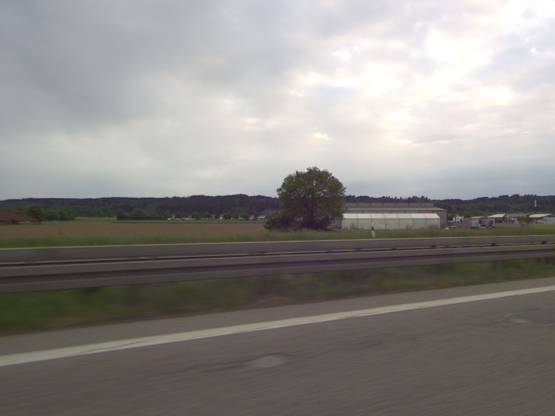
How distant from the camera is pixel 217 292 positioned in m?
7.24

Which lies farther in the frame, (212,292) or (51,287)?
(212,292)

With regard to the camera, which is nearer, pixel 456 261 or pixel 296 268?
pixel 296 268

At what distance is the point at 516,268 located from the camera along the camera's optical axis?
1003cm

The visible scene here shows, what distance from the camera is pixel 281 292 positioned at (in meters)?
7.33

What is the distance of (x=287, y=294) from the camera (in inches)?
276

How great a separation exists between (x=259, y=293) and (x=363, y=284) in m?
2.02

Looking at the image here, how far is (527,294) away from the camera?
23.7 feet

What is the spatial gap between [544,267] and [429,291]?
4772 millimetres

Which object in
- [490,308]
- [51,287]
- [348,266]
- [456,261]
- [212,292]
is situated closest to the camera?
[51,287]

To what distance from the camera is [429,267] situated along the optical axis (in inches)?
384

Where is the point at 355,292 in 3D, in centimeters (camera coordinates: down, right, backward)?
(143, 138, -738)

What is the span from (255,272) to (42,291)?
9.27 feet

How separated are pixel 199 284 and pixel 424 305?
12.5 feet

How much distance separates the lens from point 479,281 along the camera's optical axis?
8367 mm

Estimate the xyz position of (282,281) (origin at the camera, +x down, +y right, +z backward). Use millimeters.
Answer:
(1285, 115, -7719)

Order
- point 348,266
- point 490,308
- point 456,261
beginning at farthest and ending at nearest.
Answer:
1. point 456,261
2. point 348,266
3. point 490,308

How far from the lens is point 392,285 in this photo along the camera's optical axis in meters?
7.69

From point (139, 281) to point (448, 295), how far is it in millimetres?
5035

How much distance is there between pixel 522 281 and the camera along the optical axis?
8.62 metres

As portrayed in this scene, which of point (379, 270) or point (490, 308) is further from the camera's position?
point (379, 270)

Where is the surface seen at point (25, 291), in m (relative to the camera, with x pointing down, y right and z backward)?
(1.00, -3.09, -5.67)

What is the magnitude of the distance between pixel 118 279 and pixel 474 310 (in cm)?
516
